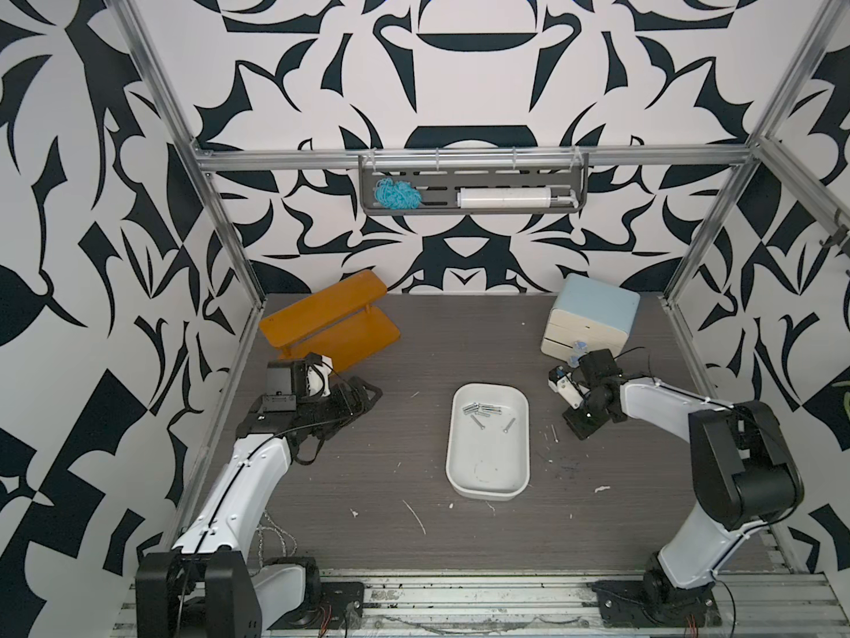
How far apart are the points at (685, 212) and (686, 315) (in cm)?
30.7
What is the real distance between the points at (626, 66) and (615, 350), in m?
0.562
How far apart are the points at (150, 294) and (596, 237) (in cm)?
101.3
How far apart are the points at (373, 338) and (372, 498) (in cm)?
41.0
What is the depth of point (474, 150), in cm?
93.3
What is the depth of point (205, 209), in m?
1.014
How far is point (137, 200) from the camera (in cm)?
78.9
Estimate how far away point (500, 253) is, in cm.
116.0
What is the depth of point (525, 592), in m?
0.766
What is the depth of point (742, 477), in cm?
48.9
